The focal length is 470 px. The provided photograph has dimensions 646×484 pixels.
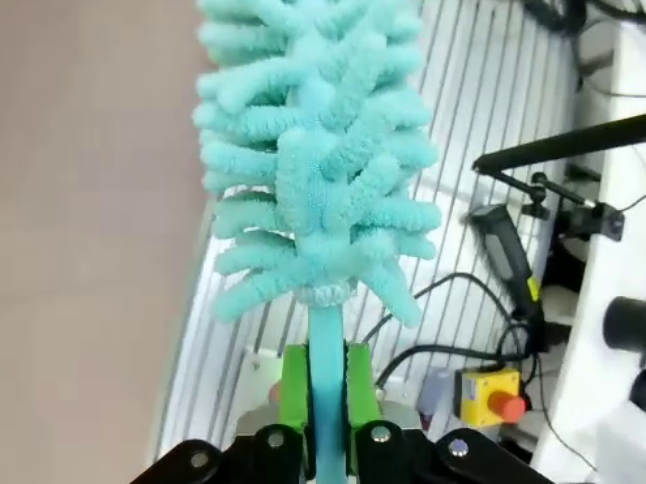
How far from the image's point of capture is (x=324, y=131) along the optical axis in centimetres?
10.4

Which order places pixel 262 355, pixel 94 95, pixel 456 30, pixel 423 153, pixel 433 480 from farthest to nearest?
pixel 456 30
pixel 262 355
pixel 94 95
pixel 423 153
pixel 433 480

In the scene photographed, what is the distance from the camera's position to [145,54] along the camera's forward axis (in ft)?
1.258

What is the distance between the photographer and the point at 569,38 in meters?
0.711

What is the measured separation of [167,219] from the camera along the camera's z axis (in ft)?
1.289

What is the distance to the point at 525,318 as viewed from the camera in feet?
2.135

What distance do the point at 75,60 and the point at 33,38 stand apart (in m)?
0.052

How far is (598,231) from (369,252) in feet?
2.001

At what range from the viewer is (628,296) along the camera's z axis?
2.005 feet

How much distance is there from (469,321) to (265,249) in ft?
1.912

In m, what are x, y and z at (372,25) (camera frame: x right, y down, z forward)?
(0.011, -0.051, 0.103)

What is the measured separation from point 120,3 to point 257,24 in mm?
362

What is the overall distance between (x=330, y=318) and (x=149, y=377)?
1.056 ft

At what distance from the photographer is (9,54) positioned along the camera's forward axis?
34.4 cm

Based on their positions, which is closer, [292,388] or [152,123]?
[292,388]

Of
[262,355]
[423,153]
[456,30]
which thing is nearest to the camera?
[423,153]

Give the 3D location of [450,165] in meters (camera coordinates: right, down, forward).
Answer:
(0.177, -0.108, 0.636)

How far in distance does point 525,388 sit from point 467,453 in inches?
24.56

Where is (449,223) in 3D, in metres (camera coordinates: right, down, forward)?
(0.174, -0.026, 0.635)

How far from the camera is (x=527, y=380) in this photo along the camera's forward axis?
651mm

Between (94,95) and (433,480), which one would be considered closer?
(433,480)

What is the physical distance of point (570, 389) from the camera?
1.906 feet

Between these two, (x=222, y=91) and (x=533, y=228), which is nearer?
(x=222, y=91)
